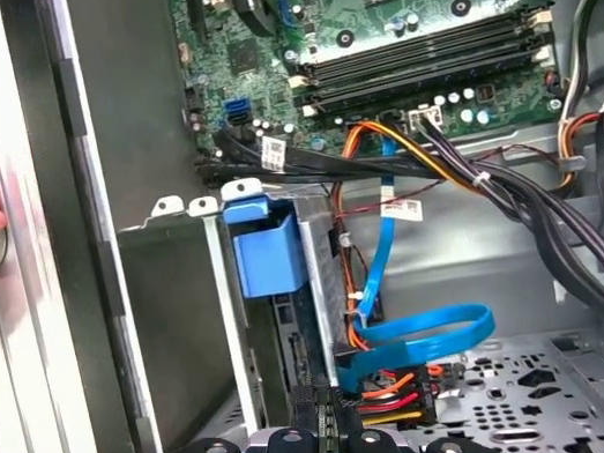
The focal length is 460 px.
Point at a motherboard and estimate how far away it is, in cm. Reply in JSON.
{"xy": [305, 43], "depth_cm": 31.4}
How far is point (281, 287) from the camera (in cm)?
18.6
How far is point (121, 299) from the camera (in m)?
0.191
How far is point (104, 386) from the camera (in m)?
0.190
